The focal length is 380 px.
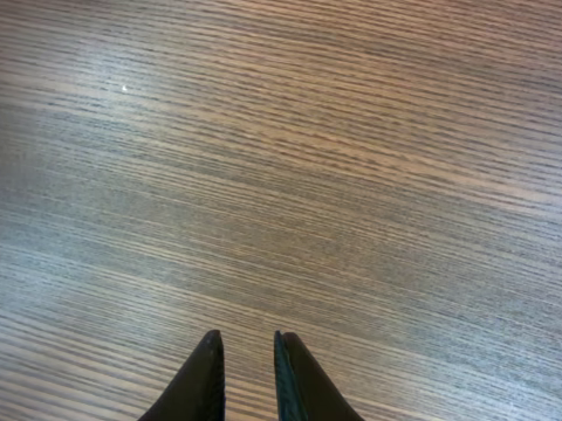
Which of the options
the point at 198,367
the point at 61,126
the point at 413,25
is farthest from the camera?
the point at 61,126

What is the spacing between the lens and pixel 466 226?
18.2 cm

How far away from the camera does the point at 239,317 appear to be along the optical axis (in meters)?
0.203

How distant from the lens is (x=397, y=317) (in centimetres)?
19.6

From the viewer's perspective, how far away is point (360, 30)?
0.164 m

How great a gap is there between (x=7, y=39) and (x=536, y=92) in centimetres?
24.5

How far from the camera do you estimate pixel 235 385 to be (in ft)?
0.701

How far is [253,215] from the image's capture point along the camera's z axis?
0.188m

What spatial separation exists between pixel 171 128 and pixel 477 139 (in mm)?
140

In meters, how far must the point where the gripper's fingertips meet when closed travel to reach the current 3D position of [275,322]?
0.110

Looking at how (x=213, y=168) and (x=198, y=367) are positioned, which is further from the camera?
(x=213, y=168)

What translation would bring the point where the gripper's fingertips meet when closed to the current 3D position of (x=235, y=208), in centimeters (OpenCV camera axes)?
(-1.6, -3.6, 9.4)

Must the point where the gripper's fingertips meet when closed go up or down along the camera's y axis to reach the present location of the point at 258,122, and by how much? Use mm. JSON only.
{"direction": "up", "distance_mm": 76}

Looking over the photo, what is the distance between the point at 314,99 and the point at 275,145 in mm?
27

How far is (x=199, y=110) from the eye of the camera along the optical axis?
0.178 metres

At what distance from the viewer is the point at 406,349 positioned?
20.0cm

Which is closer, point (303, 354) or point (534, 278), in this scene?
point (303, 354)

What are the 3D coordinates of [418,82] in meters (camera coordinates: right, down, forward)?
(0.059, -0.056, 0.168)

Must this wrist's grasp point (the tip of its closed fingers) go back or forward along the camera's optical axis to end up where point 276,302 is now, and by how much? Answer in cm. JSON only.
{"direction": "forward", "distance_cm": 10.4}

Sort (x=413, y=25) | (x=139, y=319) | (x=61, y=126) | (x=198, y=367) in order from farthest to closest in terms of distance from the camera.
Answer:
(x=139, y=319), (x=61, y=126), (x=413, y=25), (x=198, y=367)

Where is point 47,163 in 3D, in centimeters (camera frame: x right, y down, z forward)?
(-12.2, -2.5, 19.0)

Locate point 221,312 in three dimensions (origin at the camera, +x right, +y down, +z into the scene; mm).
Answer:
(-32, 55, 203)

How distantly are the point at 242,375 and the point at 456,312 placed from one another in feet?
0.385

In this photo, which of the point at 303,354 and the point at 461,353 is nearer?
the point at 303,354

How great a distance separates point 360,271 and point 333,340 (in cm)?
4.1

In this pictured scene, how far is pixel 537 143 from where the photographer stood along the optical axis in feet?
0.559

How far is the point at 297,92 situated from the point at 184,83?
0.053 m
